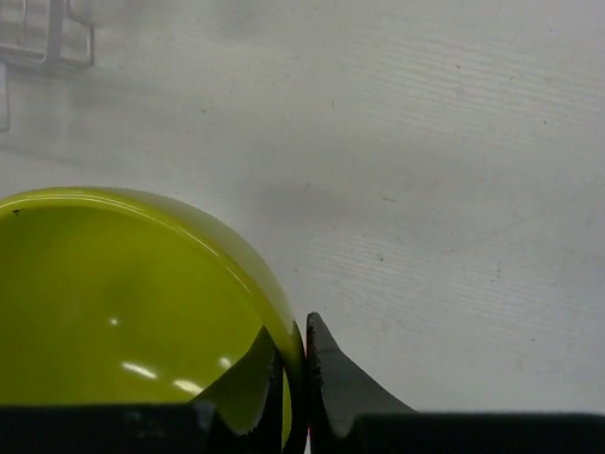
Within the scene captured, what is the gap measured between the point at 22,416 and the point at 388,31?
34.6 centimetres

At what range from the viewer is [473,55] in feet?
1.066

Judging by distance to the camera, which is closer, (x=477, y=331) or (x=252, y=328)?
(x=252, y=328)

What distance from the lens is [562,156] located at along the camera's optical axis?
0.325 metres

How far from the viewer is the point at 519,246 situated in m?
0.343

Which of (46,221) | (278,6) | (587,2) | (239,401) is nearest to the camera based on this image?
(239,401)

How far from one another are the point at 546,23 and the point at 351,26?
0.419 ft

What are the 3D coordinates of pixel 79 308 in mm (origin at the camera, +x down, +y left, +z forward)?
(28, 78, 162)

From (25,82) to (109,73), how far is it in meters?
0.083

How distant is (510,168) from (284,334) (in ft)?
0.906

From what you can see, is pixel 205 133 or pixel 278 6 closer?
pixel 278 6

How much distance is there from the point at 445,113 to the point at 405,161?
4.3 centimetres

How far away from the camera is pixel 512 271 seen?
348 millimetres

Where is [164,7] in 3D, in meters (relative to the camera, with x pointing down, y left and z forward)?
(-0.167, 0.105, 0.366)

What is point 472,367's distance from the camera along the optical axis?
37.0 centimetres

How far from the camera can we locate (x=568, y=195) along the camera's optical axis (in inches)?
12.95

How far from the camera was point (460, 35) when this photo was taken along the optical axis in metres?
0.325

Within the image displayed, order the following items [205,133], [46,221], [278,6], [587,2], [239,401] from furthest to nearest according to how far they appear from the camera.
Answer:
[205,133], [278,6], [587,2], [46,221], [239,401]

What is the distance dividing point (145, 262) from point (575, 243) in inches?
11.97

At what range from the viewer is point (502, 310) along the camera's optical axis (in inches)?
13.99

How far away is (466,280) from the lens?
0.357 meters

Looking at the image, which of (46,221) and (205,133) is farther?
(205,133)

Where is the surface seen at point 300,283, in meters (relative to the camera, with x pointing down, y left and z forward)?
(0.047, 0.002, 0.389)
